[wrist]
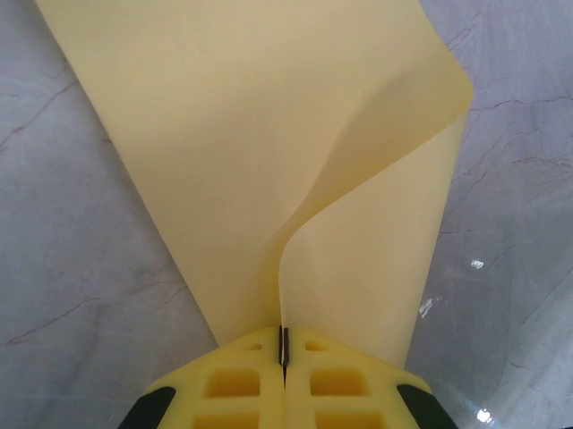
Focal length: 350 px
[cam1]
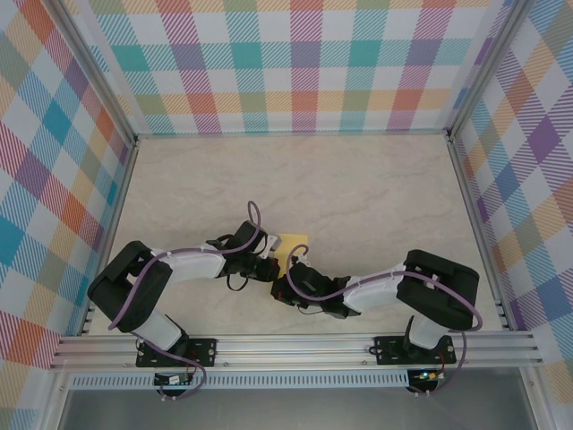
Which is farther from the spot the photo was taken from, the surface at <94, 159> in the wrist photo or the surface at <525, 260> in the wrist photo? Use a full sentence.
From the camera's viewpoint, the farther of the surface at <94, 159> in the wrist photo and the surface at <525, 260> in the wrist photo is the surface at <525, 260> in the wrist photo.
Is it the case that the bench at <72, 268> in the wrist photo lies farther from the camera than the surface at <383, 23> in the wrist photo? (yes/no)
No.
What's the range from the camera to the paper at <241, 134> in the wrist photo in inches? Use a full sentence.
Relative to the camera, the paper at <241, 134> in the wrist photo sits at a depth of 3.3 inches.
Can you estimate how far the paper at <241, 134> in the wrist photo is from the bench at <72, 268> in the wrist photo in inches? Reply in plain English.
Straight-line distance, the bench at <72, 268> in the wrist photo to the paper at <241, 134> in the wrist photo: 1.8 inches.
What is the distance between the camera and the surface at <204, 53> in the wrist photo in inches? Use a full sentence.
Looking through the camera, the surface at <204, 53> in the wrist photo is about 3.1 inches away.
